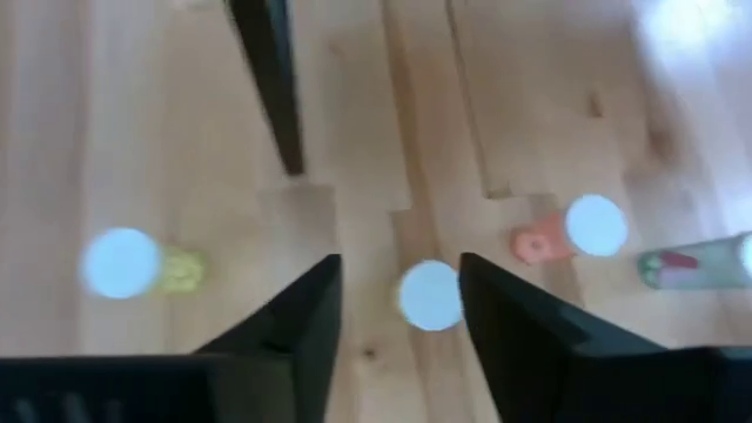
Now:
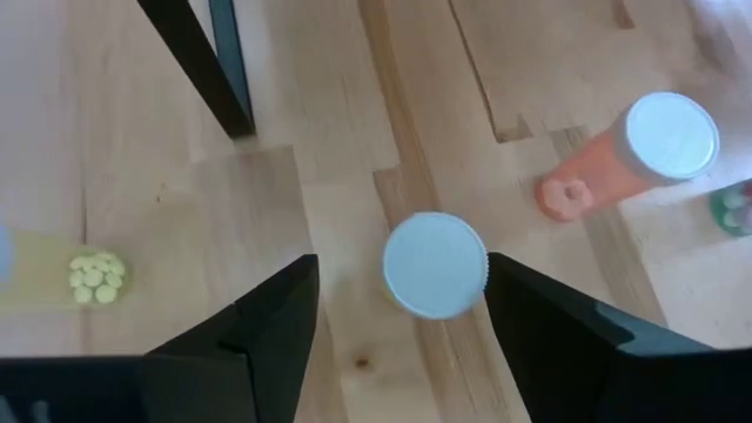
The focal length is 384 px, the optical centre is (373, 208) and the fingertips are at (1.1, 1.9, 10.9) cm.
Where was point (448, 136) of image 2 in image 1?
[450, 190]
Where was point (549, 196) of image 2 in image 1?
[520, 246]
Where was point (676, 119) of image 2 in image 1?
[602, 217]
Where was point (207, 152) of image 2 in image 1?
[269, 183]
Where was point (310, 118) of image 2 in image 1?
[348, 166]
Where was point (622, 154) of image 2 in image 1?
[564, 234]
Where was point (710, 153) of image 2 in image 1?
[624, 239]
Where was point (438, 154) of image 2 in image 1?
[441, 203]
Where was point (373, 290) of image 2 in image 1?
[382, 299]
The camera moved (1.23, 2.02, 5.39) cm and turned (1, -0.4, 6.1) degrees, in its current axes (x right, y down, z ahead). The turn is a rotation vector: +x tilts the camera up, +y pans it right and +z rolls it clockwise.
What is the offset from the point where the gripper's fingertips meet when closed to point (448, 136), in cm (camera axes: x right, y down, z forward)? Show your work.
Same point in image 1: (450, 190)
Lens distortion: small
Corrected for the turn = (450, 190) rotated by (-1, 0.4, -6.1) degrees = (451, 188)
Parallax in y = 188 - 136 = 52 px
Pixels from centre = 188 - 208 = -20 px
Depth = (focal length * move down - pixels from centre * move ahead) / parallax = (384 * 2.02 - (-20) * 5.39) / 52 = (775.68 - (-107.8)) / 52 = 883.48 / 52 = 17.0 cm
Right of the camera = (x - centre x) * depth / focal length = (448 - 373) * 17.0 / 384 = 3.3 cm
Down from the camera = (y - centre y) * depth / focal length = (136 - 208) * 17.0 / 384 = -3.2 cm
From the fingertips = (right, down, depth) - fingertips = (3.3, -3.2, 17.0) - (1.1, 1.9, 10.9) = (2.2, -5.1, 6.1) cm
Between the fingers? no
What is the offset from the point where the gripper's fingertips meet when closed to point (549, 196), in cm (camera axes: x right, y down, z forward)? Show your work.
Same point in image 1: (520, 246)
Lens distortion: small
Corrected for the turn = (520, 246) rotated by (-1, 0.4, -6.1) degrees = (527, 237)
Parallax in y = 237 - 196 = 41 px
Pixels from centre = 237 - 208 = 29 px
Depth = (focal length * move down - pixels from centre * move ahead) / parallax = (384 * 2.02 - 29 * 5.39) / 41 = (775.68 - 156.31) / 41 = 619.37 / 41 = 15.1 cm
Right of the camera = (x - centre x) * depth / focal length = (549 - 373) * 15.1 / 384 = 6.9 cm
Down from the camera = (y - centre y) * depth / focal length = (196 - 208) * 15.1 / 384 = -0.5 cm
From the fingertips = (right, down, depth) - fingertips = (6.9, -0.5, 15.1) - (1.1, 1.9, 10.9) = (5.8, -2.4, 4.2) cm
Between the fingers? no
